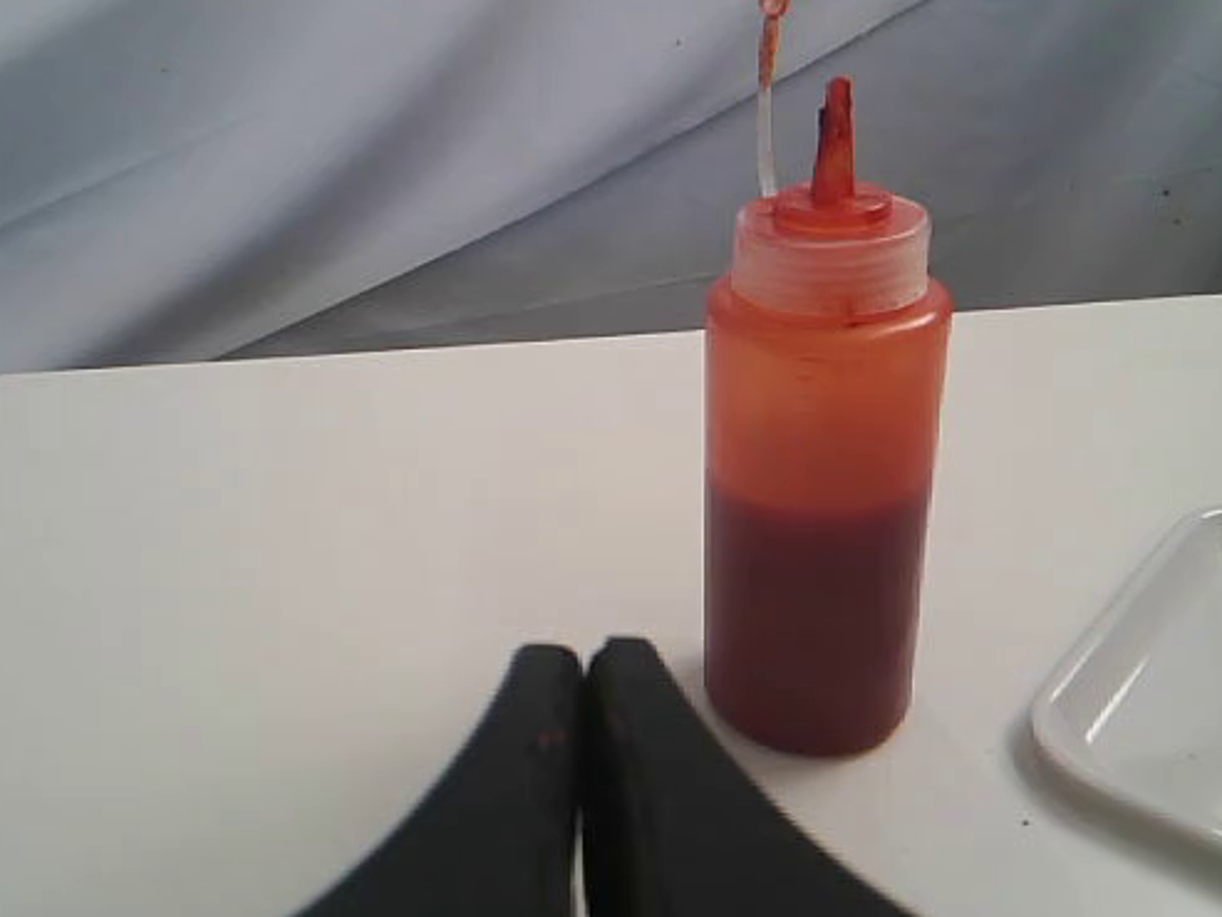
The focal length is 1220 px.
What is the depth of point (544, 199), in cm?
119.3
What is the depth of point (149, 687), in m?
0.442
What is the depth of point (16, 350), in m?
1.247
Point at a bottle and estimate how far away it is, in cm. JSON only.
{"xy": [824, 484], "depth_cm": 34.6}
